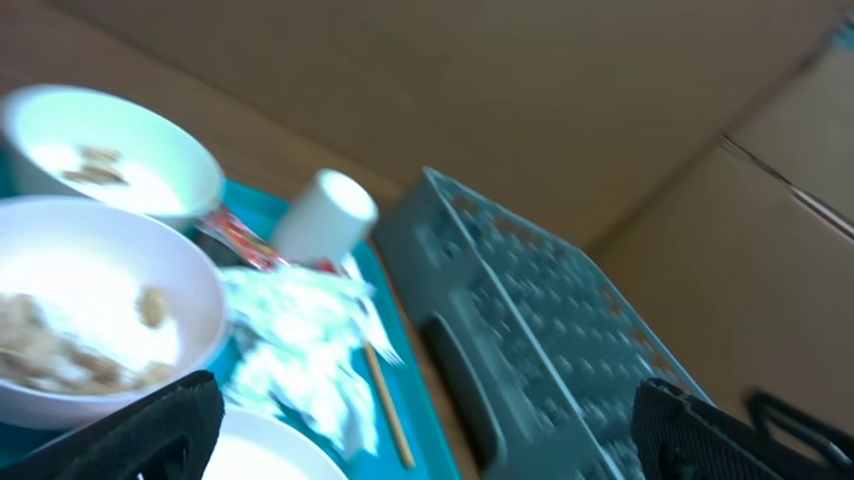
(1) When the bowl @ (x=60, y=120) is moved to the teal tray @ (x=259, y=208), is the motion up or down in the image?
Solution: down
(2) is the robot hand on the right or left of the bowl @ (x=60, y=120) in this shot?
Solution: right
(3) To place the teal tray @ (x=259, y=208) at the bowl @ (x=60, y=120), which direction across the image would it travel, left or right?
Solution: left
